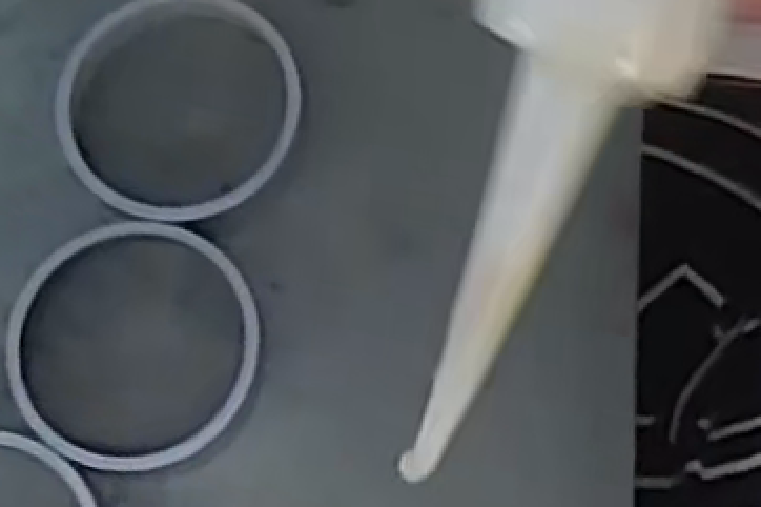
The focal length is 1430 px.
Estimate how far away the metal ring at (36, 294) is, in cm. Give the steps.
Edge pixels: (5, 346), (261, 346)
Physical size ≈ 7.0 cm
Size in the image = 261 - 5 = 256 px
Distance = focal length * physical size / size in the image = 1430 * 7.0 / 256 = 39.1 cm
